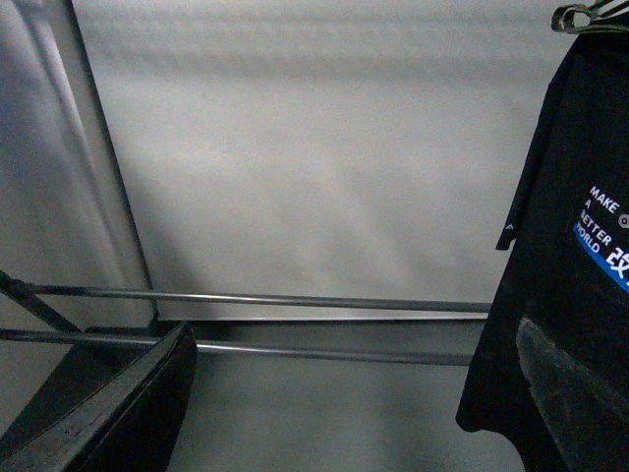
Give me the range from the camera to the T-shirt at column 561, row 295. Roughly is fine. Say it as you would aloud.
five hundred eighty-three millimetres
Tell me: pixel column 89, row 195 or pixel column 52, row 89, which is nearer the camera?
pixel column 52, row 89
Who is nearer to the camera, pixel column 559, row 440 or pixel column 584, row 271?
pixel column 559, row 440
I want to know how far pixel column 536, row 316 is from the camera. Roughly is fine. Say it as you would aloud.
six hundred thirty-three millimetres
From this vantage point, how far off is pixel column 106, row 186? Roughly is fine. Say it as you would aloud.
one thousand two hundred eleven millimetres
